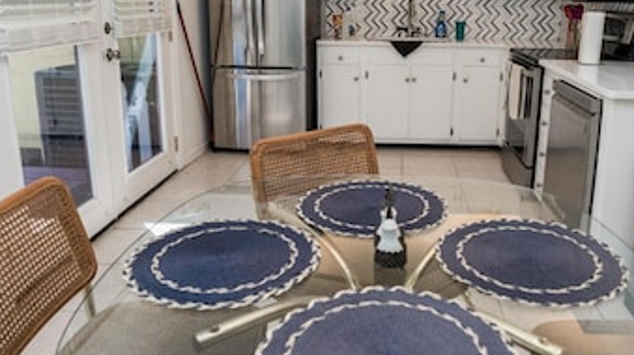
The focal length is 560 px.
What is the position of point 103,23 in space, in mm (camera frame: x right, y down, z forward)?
(-1146, -846, 3119)

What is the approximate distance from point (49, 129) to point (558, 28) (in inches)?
164

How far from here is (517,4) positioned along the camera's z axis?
489 centimetres

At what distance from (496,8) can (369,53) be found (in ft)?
4.40

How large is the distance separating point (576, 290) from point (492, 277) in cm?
17

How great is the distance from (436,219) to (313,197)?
0.38 m

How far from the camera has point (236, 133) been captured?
15.5 feet

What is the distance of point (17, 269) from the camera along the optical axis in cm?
126

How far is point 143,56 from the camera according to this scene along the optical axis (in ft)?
12.4

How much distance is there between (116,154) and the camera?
340cm

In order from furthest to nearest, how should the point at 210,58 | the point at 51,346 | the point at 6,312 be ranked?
the point at 210,58
the point at 51,346
the point at 6,312

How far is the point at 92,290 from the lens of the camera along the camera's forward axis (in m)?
1.44

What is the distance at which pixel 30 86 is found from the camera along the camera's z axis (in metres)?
2.67

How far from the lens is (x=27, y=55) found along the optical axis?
8.51 ft

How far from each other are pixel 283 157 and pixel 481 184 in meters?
0.73

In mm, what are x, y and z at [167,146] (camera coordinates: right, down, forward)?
(-1062, -237, 4187)

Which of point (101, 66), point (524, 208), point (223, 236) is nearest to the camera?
point (223, 236)

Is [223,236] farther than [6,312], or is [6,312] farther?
[223,236]

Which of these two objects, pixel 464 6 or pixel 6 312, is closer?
pixel 6 312

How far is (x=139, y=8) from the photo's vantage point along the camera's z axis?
138 inches

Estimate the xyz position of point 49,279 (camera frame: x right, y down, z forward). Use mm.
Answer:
(-586, 219, 1346)

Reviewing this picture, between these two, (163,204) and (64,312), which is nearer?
(64,312)

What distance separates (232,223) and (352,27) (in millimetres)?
3980
